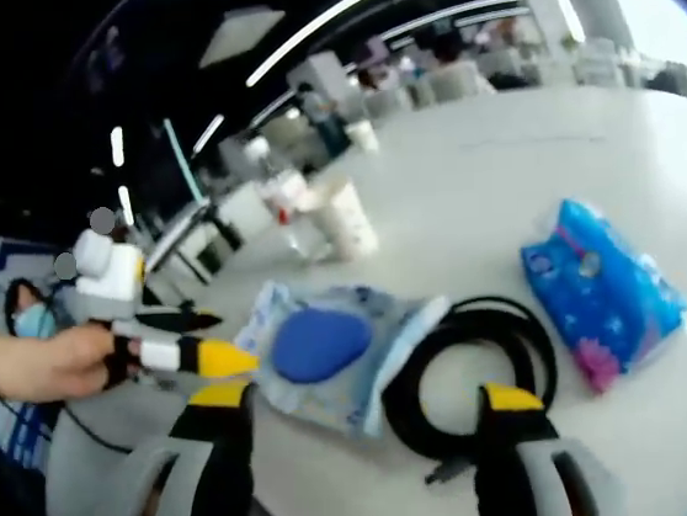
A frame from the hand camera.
Question: pixel (176, 439) further from lens than the bag seen at (361, 397)
Answer: No

Question: What is the distance between the camera and pixel (453, 368)? Use mm.
Answer: About 148 millimeters

Question: Tell me the distance from the viewpoint to pixel (430, 251). Use mm.
Answer: About 250 millimeters

Question: Are the camera and pixel (405, 85) less than 3800 millimeters apart?
Answer: Yes

Question: Estimate the distance between the camera and pixel (270, 315). Use mm.
Answer: About 285 millimeters

Question: Pixel (541, 304) is how far from the camera? Use mm.
Answer: About 143 millimeters

Question: What's the z-distance of pixel (301, 192) from the camera? Use mm.
Answer: About 316 millimeters

